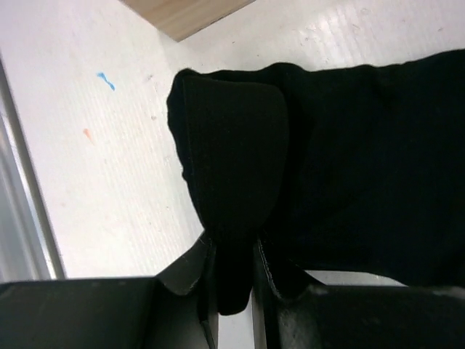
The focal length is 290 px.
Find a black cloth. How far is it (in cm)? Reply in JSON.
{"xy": [370, 201], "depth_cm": 12.2}
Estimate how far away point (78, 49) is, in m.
0.18
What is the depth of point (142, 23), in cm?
16.7
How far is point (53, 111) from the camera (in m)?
0.19
